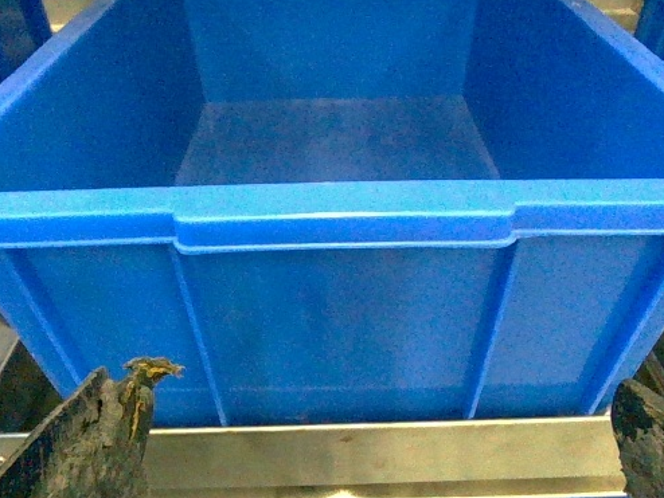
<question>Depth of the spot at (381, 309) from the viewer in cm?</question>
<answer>22.9 cm</answer>
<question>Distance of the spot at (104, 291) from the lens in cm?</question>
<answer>22.0 cm</answer>
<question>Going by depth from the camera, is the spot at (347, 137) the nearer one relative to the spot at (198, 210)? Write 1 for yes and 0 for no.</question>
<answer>0</answer>
